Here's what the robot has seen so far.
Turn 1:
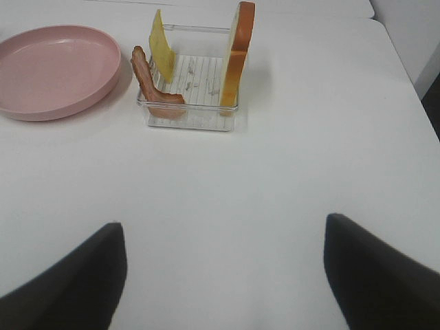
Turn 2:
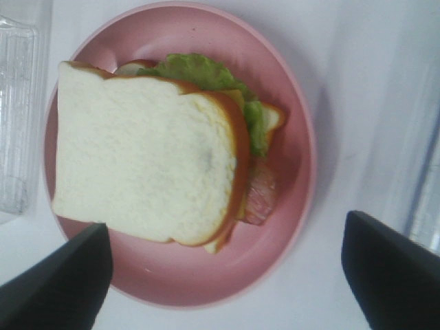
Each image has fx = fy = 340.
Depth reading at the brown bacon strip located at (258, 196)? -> 20.7 centimetres
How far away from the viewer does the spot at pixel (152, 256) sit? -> 26.9 centimetres
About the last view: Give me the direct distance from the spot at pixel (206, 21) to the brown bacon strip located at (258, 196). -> 11.7 centimetres
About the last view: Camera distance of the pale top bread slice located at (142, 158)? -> 20.8 centimetres
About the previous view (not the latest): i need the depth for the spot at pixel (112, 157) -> 44.0 centimetres
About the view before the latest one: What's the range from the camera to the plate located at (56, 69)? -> 54.1 centimetres
